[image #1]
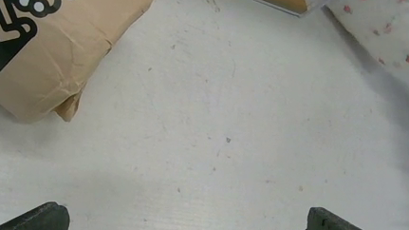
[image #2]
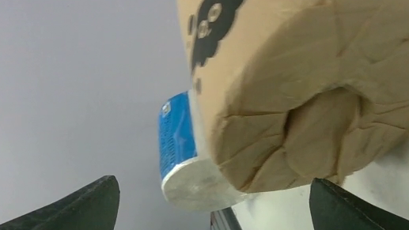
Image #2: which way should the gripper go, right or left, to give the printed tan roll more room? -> Left
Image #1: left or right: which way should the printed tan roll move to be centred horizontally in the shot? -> Right
